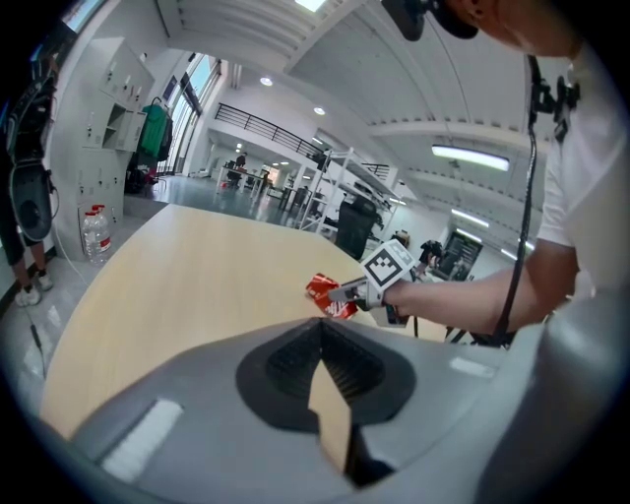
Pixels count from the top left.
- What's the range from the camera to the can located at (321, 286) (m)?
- Approx. 0.38 m
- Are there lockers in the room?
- Yes, there are pale lockers on the left side of the room.
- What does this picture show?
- A fisheye view of a large, bright indoor workspace with a light wooden table, lockers along one side, and a person reaching in with a device that has a black-and-white square marker on it.
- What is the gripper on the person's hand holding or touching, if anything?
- It appears to be holding or touching a red, shiny item at the table.
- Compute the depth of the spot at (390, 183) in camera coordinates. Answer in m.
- Approx. 3.36 m
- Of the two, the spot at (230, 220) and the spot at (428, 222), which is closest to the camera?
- The spot at (230, 220)
